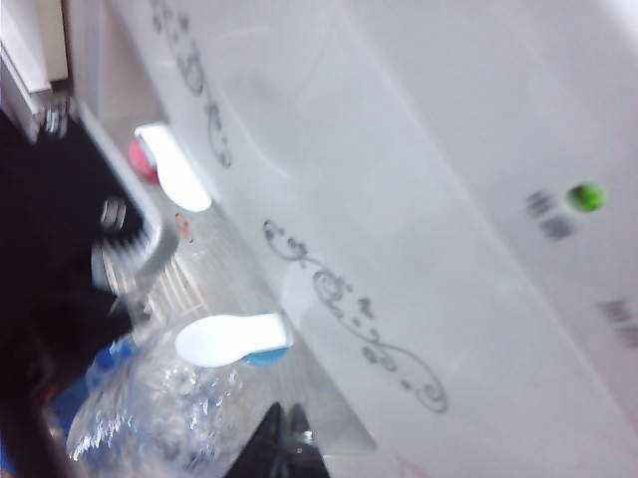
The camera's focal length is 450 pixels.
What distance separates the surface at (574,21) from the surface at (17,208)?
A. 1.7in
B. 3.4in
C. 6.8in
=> C.
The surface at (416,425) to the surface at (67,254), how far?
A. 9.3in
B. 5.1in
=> B.
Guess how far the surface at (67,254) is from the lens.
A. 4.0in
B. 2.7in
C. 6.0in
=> C.
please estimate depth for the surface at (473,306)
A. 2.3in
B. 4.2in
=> B.
